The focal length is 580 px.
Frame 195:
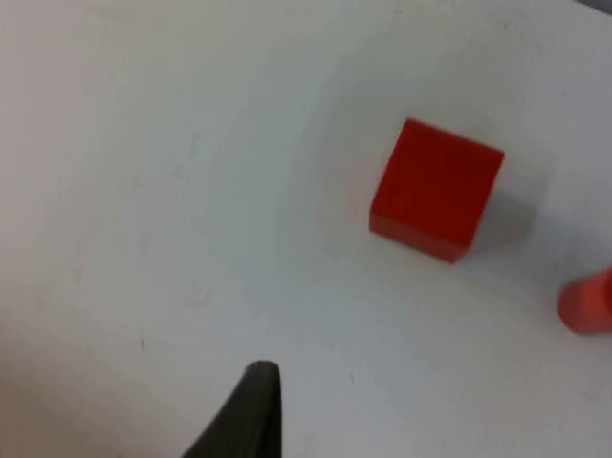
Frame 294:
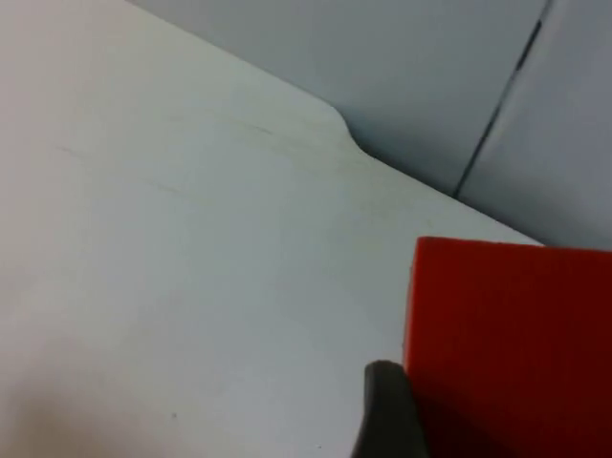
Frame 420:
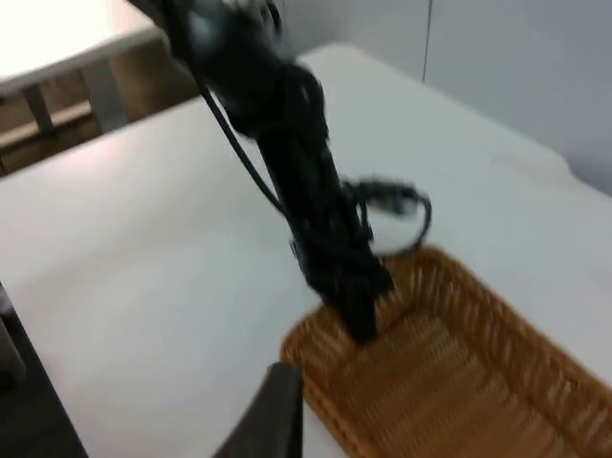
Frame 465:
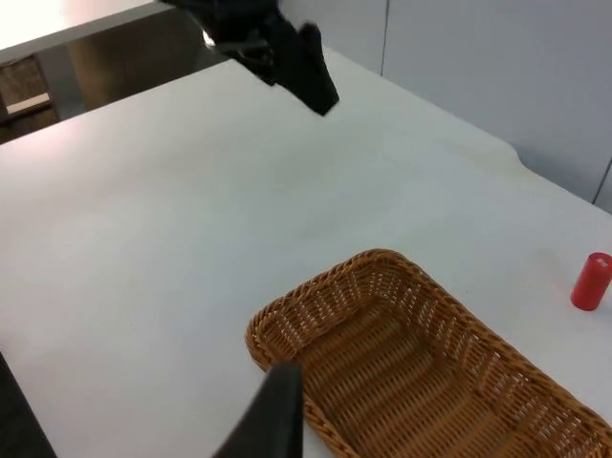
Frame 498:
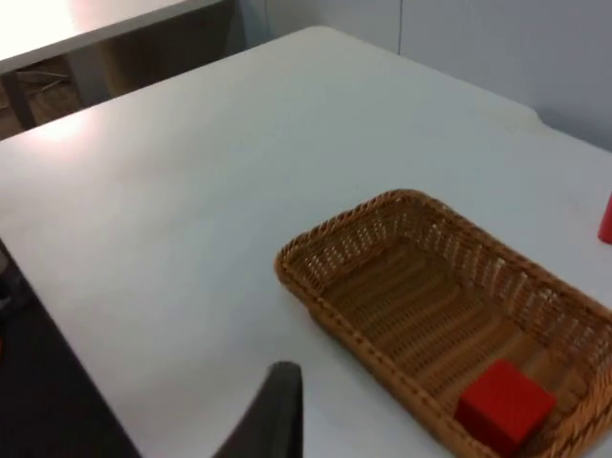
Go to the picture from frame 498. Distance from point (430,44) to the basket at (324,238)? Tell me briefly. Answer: Straight line: 54.9 centimeters.
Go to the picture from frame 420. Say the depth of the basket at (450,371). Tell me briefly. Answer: Maybe 55.8 centimeters.
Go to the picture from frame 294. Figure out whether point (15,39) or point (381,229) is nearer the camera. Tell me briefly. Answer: Should be point (381,229).
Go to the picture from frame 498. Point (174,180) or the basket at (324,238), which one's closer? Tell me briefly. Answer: the basket at (324,238)
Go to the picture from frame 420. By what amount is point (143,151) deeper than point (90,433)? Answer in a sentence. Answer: Depth difference is 32.9 centimeters.
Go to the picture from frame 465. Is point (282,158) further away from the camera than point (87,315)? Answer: yes
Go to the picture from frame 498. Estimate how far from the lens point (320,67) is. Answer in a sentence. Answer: Point (320,67) sits about 101.4 centimeters away.
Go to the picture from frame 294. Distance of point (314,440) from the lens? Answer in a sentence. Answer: It's 44.2 centimeters away.
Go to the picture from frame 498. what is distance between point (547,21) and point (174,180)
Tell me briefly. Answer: Roughly 54.0 centimeters in a straight line.
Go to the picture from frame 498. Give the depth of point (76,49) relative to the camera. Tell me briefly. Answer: 111.4 centimeters.
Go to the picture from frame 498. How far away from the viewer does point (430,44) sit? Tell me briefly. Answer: Roughly 96.7 centimeters from the viewpoint.
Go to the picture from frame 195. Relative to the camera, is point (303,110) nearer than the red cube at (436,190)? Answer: no
